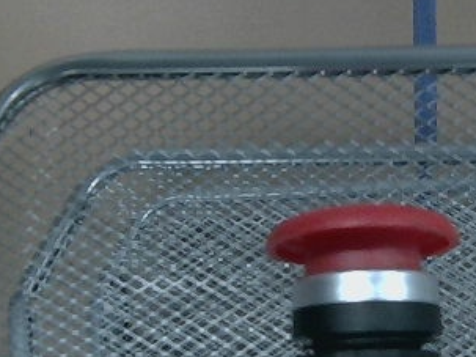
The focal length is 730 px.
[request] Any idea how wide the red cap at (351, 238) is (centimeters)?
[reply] 1.4 cm.
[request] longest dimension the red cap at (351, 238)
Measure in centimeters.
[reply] 4.5 cm.
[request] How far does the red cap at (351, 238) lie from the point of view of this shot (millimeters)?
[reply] 163 mm.
